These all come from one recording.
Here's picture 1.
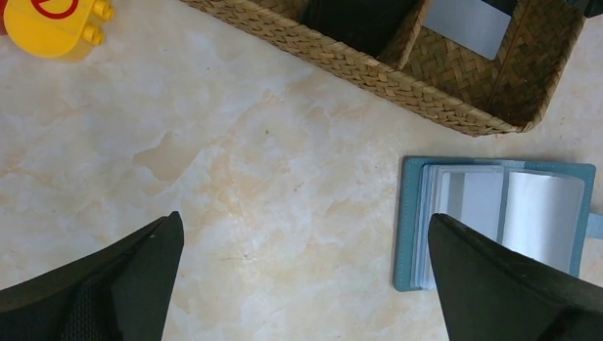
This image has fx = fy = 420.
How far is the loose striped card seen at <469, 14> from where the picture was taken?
30.6 centimeters
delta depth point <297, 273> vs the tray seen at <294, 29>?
8.3 centimeters
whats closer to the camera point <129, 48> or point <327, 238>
Point <129, 48>
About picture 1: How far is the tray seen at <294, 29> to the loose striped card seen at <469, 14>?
15.3 centimeters
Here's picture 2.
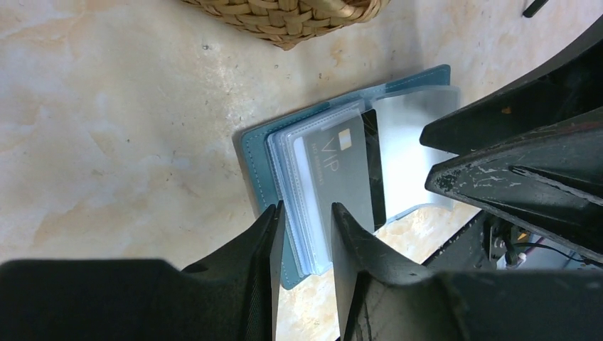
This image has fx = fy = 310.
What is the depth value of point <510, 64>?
30.1 centimeters
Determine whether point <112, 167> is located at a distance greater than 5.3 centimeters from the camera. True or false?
True
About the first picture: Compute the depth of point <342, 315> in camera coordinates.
32.4 centimeters
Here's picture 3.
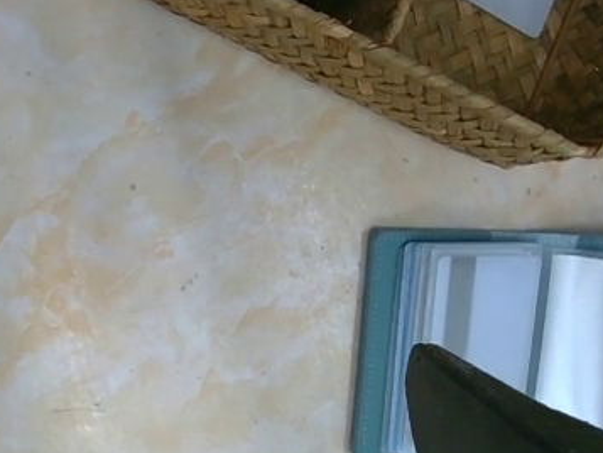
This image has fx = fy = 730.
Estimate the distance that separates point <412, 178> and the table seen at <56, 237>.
15.3 centimeters
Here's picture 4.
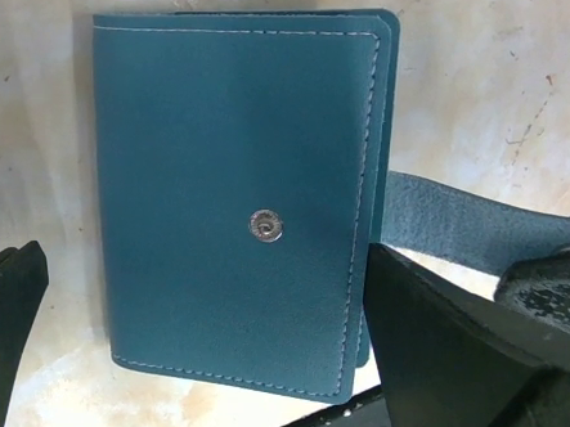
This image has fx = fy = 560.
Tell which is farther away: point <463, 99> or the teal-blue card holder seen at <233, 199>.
Point <463, 99>
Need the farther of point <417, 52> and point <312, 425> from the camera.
Point <312, 425>
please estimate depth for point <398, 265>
12.9 centimeters
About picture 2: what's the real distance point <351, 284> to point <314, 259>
10.5 centimeters
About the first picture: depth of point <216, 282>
29.9 centimeters
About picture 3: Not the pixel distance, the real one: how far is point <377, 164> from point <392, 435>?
11.9 centimeters
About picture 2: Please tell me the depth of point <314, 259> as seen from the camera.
18.5 centimeters
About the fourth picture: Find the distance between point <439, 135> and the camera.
21.9 centimeters
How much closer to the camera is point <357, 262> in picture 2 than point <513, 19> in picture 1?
23.9 centimeters
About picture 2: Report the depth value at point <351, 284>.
8.3 centimeters
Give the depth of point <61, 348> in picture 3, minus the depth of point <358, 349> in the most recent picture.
12.1 centimeters
